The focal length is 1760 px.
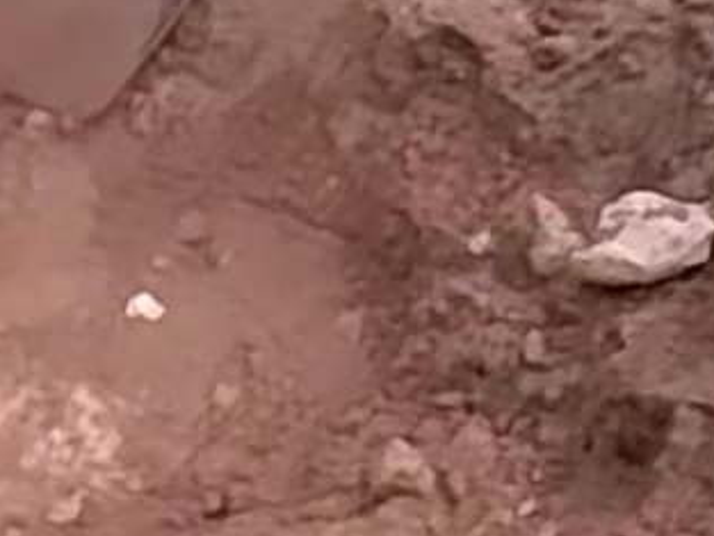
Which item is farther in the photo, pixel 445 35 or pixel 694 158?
pixel 445 35

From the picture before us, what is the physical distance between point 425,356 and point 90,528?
168 millimetres

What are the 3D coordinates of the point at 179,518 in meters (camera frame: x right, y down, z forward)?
(-0.079, 0.111, 0.789)

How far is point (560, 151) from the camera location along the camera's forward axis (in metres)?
0.800

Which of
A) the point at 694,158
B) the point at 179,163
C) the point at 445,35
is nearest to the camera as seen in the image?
the point at 694,158

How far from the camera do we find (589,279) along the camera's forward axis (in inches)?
28.99

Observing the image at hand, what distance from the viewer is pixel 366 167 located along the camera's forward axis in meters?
0.862

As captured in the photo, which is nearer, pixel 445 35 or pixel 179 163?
pixel 445 35

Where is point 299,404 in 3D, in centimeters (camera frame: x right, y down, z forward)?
(-2.6, 6.3, 81.1)

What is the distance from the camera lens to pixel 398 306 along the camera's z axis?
0.803m

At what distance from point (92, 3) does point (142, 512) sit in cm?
33.5

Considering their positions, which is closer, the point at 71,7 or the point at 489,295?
the point at 489,295

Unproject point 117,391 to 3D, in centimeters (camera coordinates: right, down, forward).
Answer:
(-11.4, 5.9, 84.9)

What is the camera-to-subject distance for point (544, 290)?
75.7 centimetres

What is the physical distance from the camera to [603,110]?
0.784 meters

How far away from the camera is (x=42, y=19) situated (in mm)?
1001

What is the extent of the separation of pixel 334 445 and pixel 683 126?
0.208 metres

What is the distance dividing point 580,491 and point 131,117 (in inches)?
15.16

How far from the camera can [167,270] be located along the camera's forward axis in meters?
0.898

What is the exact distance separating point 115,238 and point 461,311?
0.752 feet

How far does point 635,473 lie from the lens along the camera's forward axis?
26.44 inches

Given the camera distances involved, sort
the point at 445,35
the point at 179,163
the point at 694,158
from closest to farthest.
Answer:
1. the point at 694,158
2. the point at 445,35
3. the point at 179,163

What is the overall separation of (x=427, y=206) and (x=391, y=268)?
3.8 cm
